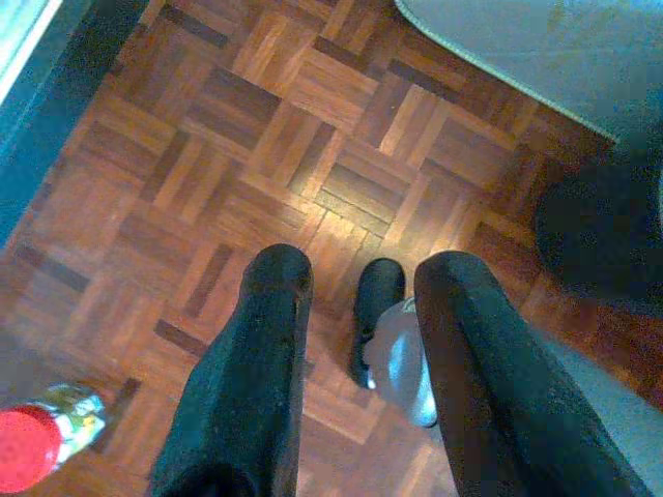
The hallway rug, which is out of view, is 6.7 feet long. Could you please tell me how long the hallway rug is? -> The hallway rug is 6.7 feet long.
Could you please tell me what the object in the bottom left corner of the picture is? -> A container with a red lid
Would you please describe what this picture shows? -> Two dark gripper fingers reach down over a brown parquet floor, with a rounded grey and black object between them, a red-lidded container to one side and pale and dark furnishings around the edges.
Depth of the red cap located at (x=40, y=442) from the viewer? Tell me briefly. -> Looks like 0.523 m.
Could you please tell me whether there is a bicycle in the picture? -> No, there is no bicycle in the picture.
Please determine how far apart the red cap located at (x=40, y=442) and the point at (x=410, y=225) are. Tell me briefly. -> That's roughly 0.583 m.
Please report the distance between the lens and the point at (x=410, y=225). Tell me briefly. -> It's roughly 0.672 m from the lens.
what is distance of the point at (x=368, y=418) to the camera
Tell me briefly. -> It's 0.656 m away.
